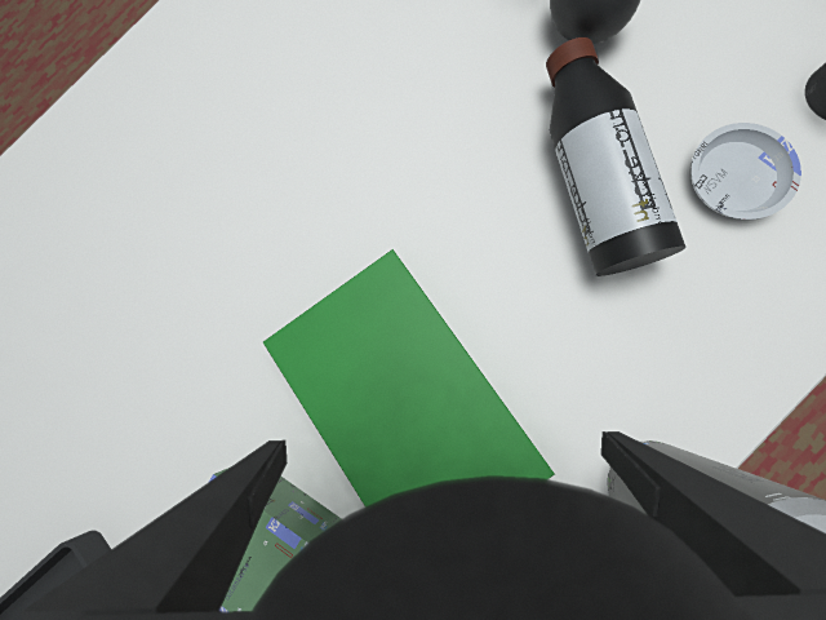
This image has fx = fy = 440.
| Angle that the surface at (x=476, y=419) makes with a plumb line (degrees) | 90 |
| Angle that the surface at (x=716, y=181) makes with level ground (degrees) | 0 |
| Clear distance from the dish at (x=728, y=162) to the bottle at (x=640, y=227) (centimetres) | 3.1 |
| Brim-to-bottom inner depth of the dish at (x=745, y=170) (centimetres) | 0.8 |
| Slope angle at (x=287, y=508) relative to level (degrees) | 90 |
